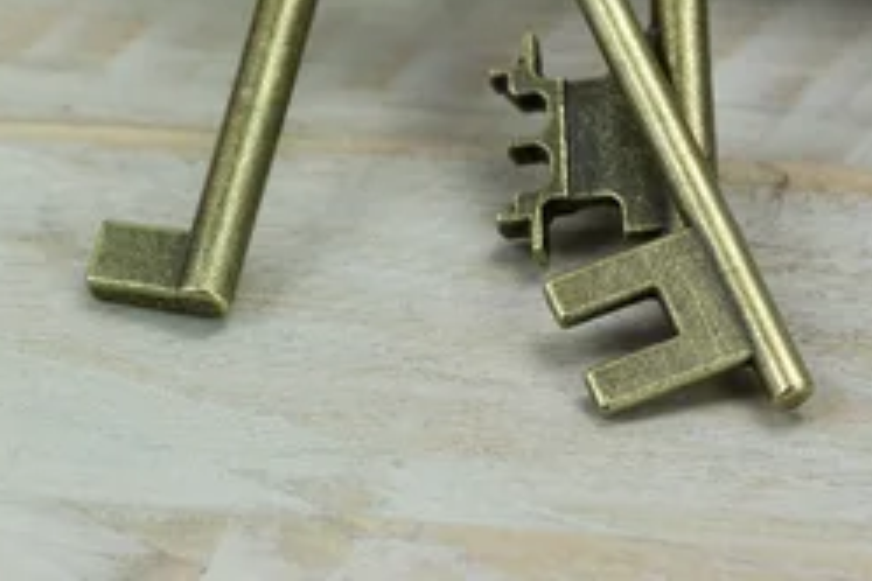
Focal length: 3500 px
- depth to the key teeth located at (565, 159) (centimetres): 25.5
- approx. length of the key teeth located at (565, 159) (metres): 0.016
